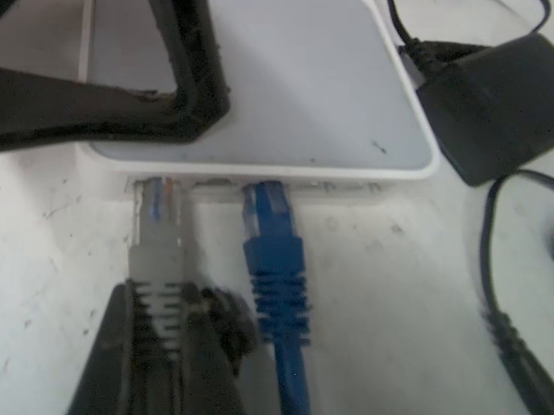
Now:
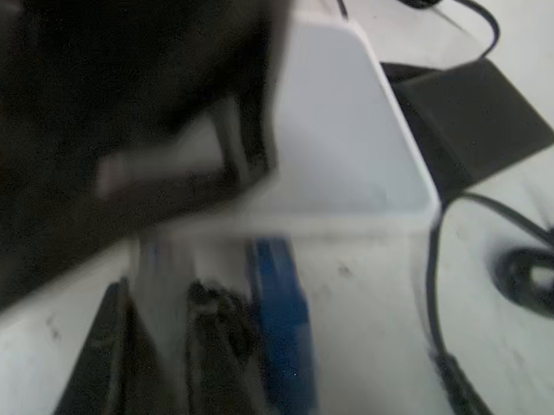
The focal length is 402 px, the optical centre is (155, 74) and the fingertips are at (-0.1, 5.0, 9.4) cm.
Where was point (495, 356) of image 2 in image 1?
[551, 325]
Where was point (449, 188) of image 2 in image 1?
[504, 164]
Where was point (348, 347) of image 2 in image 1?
[397, 297]
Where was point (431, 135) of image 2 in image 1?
[483, 113]
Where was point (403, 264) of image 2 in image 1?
[457, 228]
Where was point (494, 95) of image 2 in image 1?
[547, 70]
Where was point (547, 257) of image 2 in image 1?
out of view
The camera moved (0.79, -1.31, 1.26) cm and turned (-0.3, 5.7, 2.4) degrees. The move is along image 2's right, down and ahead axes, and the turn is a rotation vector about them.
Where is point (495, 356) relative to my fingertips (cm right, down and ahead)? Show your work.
In image 1: (551, 325)
Lens distortion: small
Corrected for the turn = (551, 325) rotated by (0.3, -5.7, -2.4) degrees = (487, 286)
Disparity in y = 286 − 356 = -70 px
Pixels from centre = 286 − 74 = 212 px
Depth = (focal length × move down − pixels from centre × move ahead) / disparity = (402 × (-1.31) − 212 × 1.26) / (-70) = (-526.62 − 267.12) / (-70) = -793.74 / (-70) = 11.3 cm
Right of the camera ≈ 9.6 cm
Down from the camera ≈ 7.5 cm
Offset = (right, down, depth) − fingertips = (9.6, 7.5, 11.3) − (-0.1, 5.0, 9.4) = (9.7, 2.5, 1.9) cm
Would the fingertips close on that exact spot? no
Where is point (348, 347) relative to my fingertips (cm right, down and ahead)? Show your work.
In image 1: (397, 297)
Lens distortion: small
Corrected for the turn = (397, 297) rotated by (0.3, -5.7, -2.4) degrees = (353, 274)
Disparity in y = 274 − 347 = -73 px
Pixels from centre = 274 − 74 = 200 px
Depth = (focal length × move down − pixels from centre × move ahead) / disparity = (402 × (-1.31) − 200 × 1.26) / (-73) = (-526.62 − 252) / (-73) = -778.62 / (-73) = 10.7 cm
Right of the camera ≈ 5.1 cm
Down from the camera ≈ 6.8 cm
Offset = (right, down, depth) − fingertips = (5.1, 6.8, 10.7) − (-0.1, 5.0, 9.4) = (5.2, 1.8, 1.3) cm
Would the fingertips close on that exact spot? no
